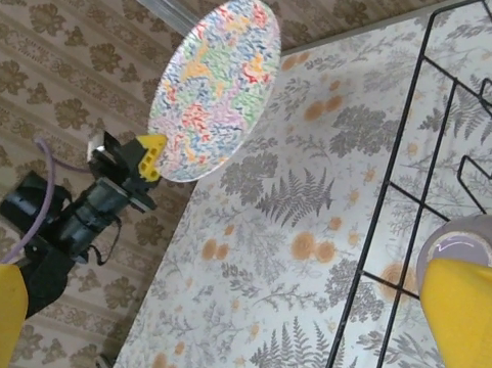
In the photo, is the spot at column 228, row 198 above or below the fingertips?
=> above
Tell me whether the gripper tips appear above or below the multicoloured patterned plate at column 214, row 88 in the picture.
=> below
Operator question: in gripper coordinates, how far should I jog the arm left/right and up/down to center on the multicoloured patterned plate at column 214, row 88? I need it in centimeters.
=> left by 0.4 cm / down by 10.0 cm
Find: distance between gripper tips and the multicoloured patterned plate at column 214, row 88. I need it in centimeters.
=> 43.3 cm
